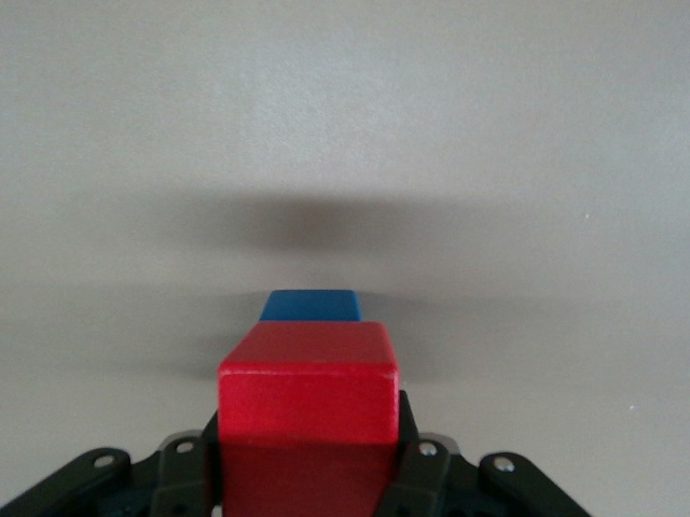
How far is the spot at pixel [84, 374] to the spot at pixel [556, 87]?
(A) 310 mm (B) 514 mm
(A)

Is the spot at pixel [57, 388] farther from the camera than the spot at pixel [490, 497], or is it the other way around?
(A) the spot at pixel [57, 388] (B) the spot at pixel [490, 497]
(A)

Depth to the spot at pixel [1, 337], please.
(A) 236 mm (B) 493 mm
(A)

